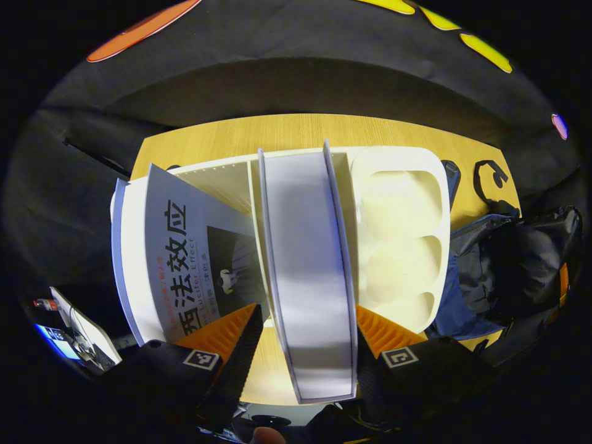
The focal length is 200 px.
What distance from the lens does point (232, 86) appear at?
0.816ft

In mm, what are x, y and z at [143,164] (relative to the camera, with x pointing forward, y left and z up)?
(321, 343, 146)

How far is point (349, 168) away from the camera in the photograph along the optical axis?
136 mm

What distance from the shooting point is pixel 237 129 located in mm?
339

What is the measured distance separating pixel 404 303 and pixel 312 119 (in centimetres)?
38.7

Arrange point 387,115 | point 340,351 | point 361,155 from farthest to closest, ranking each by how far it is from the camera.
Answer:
point 387,115, point 361,155, point 340,351

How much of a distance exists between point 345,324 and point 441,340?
57mm

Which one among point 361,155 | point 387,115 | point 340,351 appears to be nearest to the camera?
point 340,351

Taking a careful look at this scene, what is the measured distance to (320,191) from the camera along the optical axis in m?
0.106

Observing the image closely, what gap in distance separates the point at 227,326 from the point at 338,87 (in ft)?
1.323

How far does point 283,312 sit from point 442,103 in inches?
19.44

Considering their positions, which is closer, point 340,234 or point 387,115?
point 340,234

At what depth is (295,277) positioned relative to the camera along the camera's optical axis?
0.101 metres

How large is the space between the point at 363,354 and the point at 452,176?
0.444 metres

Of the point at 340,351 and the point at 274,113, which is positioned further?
the point at 274,113

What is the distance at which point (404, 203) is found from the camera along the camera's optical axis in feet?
0.474

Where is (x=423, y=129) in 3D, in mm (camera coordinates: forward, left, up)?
(357, -316, 266)

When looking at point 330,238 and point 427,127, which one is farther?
point 427,127

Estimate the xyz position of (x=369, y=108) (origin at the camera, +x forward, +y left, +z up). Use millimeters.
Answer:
(326, -151, 274)

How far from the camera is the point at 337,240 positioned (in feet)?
0.331

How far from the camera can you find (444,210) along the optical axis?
0.144 metres

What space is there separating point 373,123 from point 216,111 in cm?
33.7

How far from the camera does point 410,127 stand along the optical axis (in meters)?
0.357
